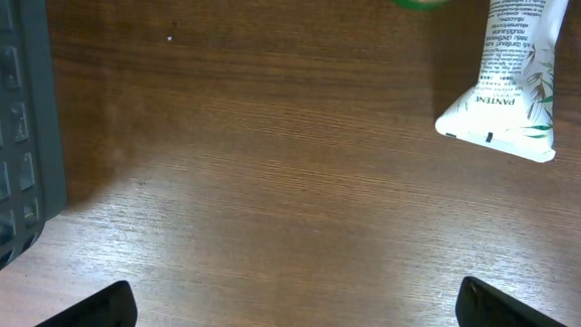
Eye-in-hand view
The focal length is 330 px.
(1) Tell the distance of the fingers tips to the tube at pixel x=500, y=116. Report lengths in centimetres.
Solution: 18.4 centimetres
